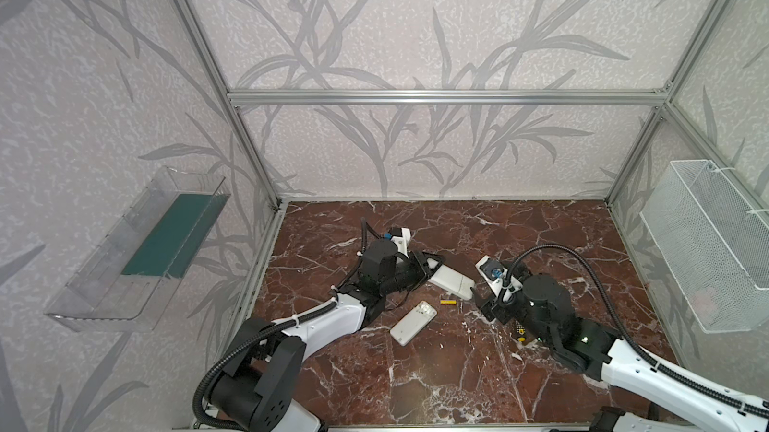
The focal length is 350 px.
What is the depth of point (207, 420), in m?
0.443
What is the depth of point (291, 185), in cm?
124.4
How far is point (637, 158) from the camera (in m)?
1.120
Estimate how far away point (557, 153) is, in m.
1.154
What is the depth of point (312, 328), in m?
0.522
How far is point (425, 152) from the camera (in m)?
1.150
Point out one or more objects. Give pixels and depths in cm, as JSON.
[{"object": "white wire mesh basket", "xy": [735, 272], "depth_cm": 63.8}]
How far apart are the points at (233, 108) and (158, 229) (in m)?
0.419
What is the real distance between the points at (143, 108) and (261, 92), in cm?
31.1
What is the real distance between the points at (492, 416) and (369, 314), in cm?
39.4
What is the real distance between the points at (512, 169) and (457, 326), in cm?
57.5
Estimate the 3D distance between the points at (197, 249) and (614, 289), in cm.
105.7
